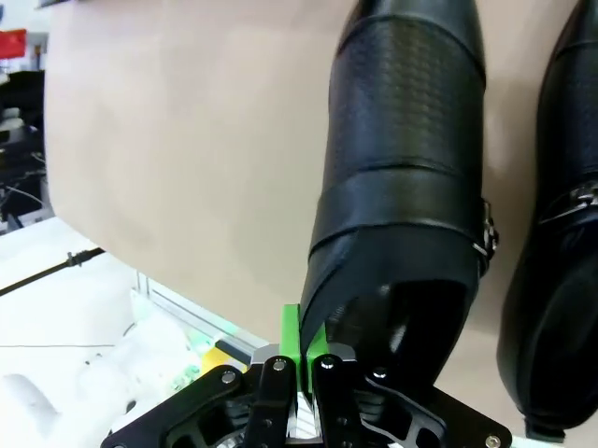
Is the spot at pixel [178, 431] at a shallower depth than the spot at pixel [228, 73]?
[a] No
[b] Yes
b
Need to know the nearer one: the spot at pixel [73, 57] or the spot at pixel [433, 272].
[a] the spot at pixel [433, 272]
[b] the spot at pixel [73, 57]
a
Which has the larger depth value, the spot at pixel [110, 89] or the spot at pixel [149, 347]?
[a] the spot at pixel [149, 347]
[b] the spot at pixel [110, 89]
a
